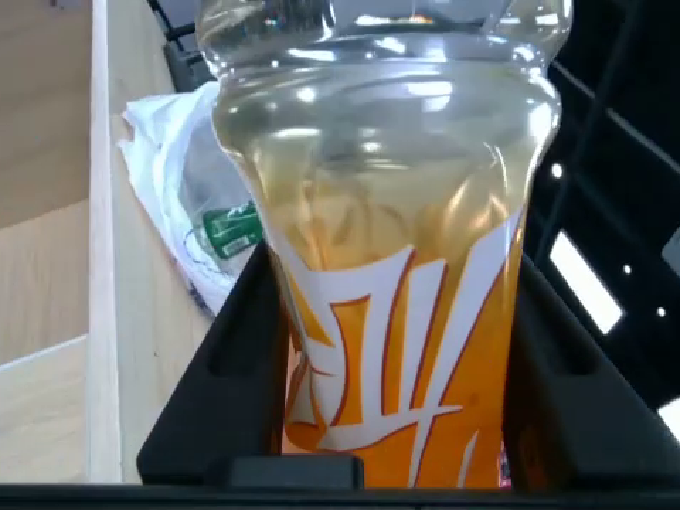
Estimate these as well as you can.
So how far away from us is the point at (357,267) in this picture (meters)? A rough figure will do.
0.08 m.
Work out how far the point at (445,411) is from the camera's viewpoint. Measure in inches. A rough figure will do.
3 in.
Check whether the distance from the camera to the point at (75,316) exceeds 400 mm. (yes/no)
Yes.
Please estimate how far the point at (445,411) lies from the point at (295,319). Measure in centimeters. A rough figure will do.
3 cm.
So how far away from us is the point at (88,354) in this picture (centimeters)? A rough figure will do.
31 cm.
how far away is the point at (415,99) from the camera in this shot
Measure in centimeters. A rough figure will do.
7 cm.
